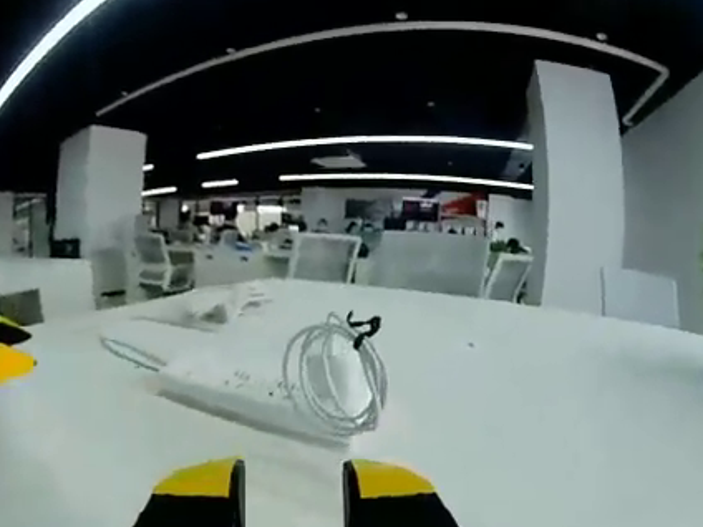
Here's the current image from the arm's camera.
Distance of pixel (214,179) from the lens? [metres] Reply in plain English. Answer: Pixel (214,179) is at a depth of 4.952 m.
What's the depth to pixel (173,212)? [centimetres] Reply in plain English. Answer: In this image, the depth of pixel (173,212) is roughly 491.5 cm.
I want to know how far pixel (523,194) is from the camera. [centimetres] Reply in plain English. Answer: Pixel (523,194) appears at a camera distance of 451.0 cm.
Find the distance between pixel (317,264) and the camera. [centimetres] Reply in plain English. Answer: The camera sees pixel (317,264) at a depth of 204.1 cm.
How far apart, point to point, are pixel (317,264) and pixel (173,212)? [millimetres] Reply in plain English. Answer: The direct distance between pixel (317,264) and pixel (173,212) works out to 3915 mm.
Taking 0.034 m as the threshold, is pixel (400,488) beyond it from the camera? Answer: yep
